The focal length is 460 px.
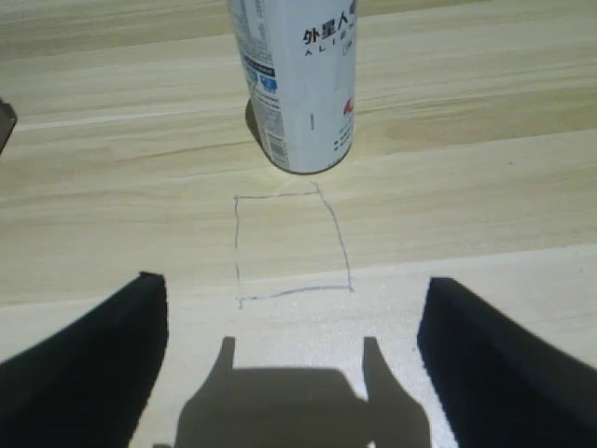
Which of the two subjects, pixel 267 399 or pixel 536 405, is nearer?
pixel 536 405

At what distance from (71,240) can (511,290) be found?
10.98 inches

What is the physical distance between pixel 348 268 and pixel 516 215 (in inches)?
4.34

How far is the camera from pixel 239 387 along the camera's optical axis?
25.3 centimetres

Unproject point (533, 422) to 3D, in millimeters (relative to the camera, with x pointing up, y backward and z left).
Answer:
(-34, -73, -37)

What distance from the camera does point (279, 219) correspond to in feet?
0.993

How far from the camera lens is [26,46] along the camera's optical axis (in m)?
0.416

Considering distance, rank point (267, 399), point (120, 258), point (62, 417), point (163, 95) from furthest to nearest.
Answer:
point (163, 95)
point (120, 258)
point (267, 399)
point (62, 417)

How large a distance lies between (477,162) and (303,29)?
16.2 centimetres

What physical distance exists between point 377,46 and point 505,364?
0.334 m

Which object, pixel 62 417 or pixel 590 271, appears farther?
pixel 590 271

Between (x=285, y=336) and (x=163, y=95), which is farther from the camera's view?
(x=163, y=95)

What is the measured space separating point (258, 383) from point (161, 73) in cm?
26.1

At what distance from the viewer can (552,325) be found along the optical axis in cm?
25.4

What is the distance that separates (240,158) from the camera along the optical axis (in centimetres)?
33.1

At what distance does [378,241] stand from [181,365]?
13.8 cm

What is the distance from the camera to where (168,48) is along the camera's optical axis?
1.303 ft

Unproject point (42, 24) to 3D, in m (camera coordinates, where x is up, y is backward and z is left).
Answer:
(0.169, -0.429, 0.235)

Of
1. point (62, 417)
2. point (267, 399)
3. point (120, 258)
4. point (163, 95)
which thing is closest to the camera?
point (62, 417)

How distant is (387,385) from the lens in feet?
0.808

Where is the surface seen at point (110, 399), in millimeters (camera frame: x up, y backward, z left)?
(-37, -89, 36)

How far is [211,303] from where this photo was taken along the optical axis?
27.9 centimetres

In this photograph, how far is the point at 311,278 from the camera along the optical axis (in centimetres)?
28.0
